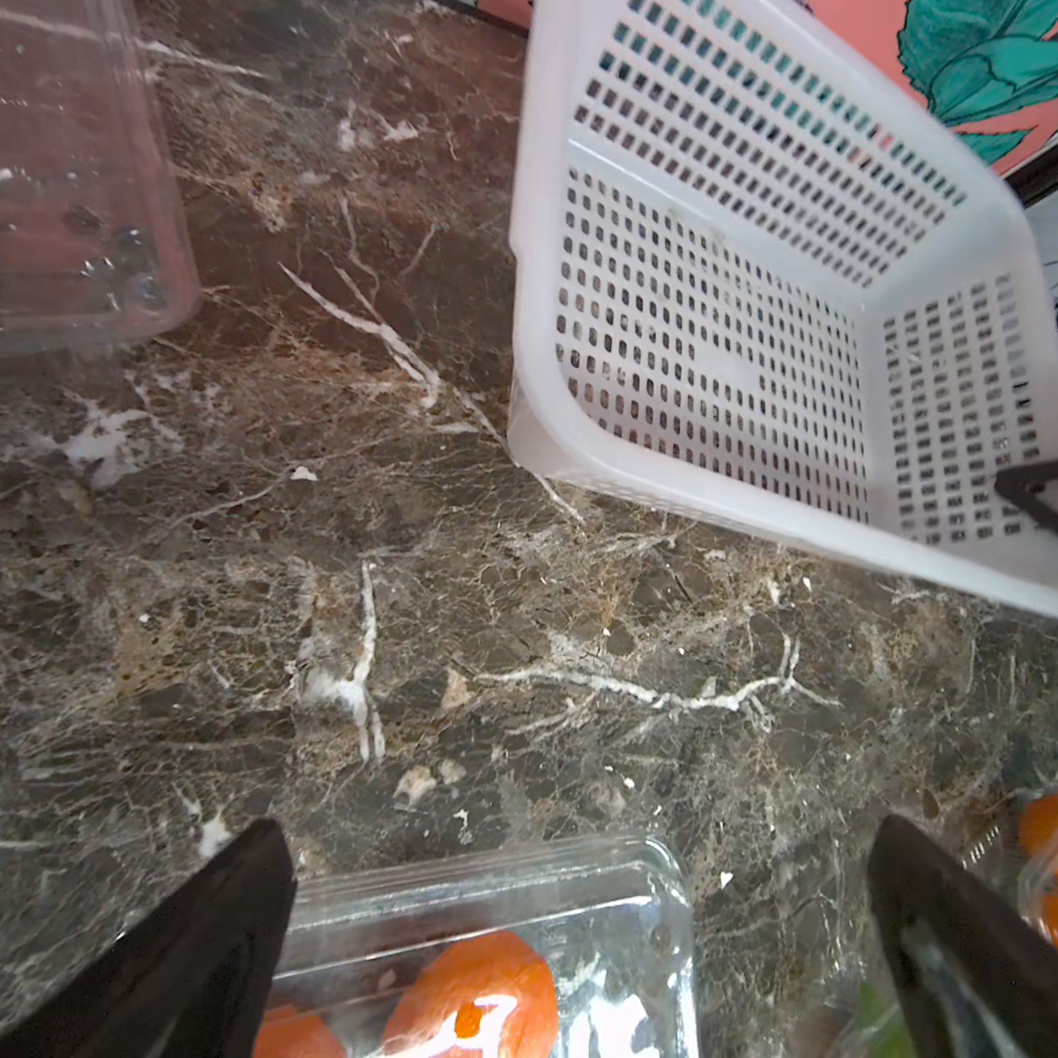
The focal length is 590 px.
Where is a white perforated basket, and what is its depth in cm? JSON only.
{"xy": [786, 343], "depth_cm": 40.1}
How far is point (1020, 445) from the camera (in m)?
0.359
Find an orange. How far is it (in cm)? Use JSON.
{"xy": [480, 997], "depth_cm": 18.3}
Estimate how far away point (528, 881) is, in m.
0.241
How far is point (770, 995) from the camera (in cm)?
28.4
